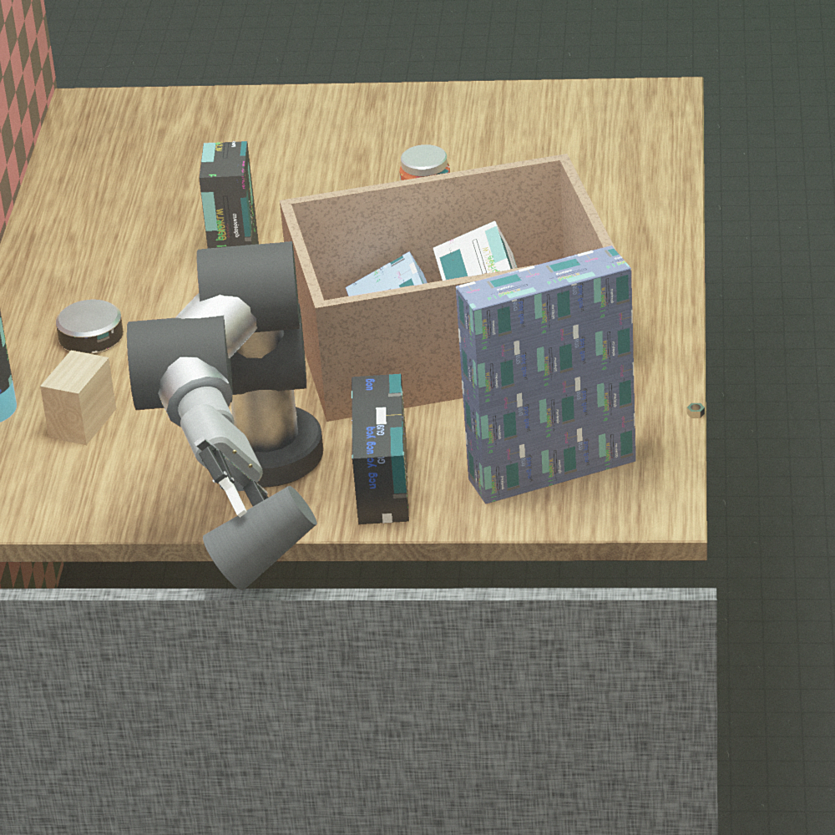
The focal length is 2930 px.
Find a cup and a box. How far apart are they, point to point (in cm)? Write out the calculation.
Cup: at (259, 536), depth ≈ 315.0 cm
Box: at (548, 373), depth ≈ 341.8 cm
Gap in the image plane ≈ 36.8 cm
Depth gap = 341.8 - 315.0 = 26.8 cm
Straight-line distance = √(gap in the image plane² + depth gap²) = √(36.8² + 26.8²) = 45.5 cm
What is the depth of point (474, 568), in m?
4.355
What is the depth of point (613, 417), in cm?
349.0
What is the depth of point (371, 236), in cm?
380.2
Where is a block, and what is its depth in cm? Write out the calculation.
Location: (78, 397)
Edges: (71, 350), (85, 444)
Apparent size = √((85 - 71)² + (444 - 350)²) = 95 px
True size ≈ 12.1 cm
Distance from the camera = focal length × true size / apparent size = 2930 × 12.1 / 95 = 373.2 cm
